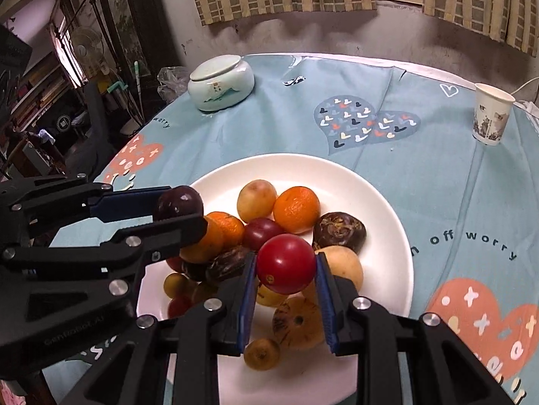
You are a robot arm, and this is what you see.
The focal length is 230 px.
<question>Range to the dark purple fruit at column 334, row 229? Answer in millimetres.</question>
<answer>That's 190 millimetres.</answer>
<question>gripper aperture needed for the red cherry tomato at column 286, row 260? Answer in millimetres.</question>
<answer>29 millimetres</answer>
<question>Which object lies further away from the lens, the pale ceramic jar at column 222, row 81 or the red cherry tomato at column 286, row 260?</question>
<answer>The pale ceramic jar, by depth.</answer>
<question>How far would I have to move to get from the red cherry tomato at column 286, row 260 to the dark purple fruit at column 334, row 229 in a straight line? Answer in millimetres.</question>
<answer>It's about 95 millimetres.</answer>
<question>If you stretched a string from the white plate at column 309, row 382 straight to the pale ceramic jar at column 222, row 81, how long would it be? Answer in millimetres.</question>
<answer>About 441 millimetres apart.</answer>
